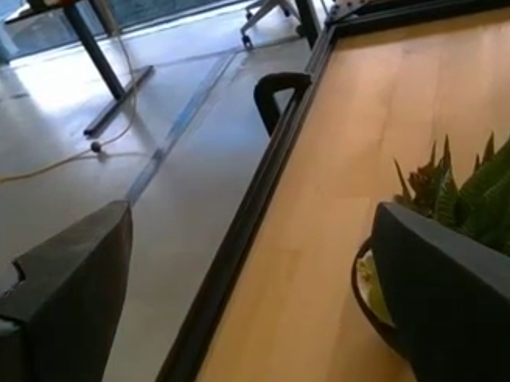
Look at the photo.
The TCP must translate sideways to align with the small potted plant at <468, 207>, by 14 cm to the right.
In this image, the depth of the small potted plant at <468, 207> is roughly 29 cm.
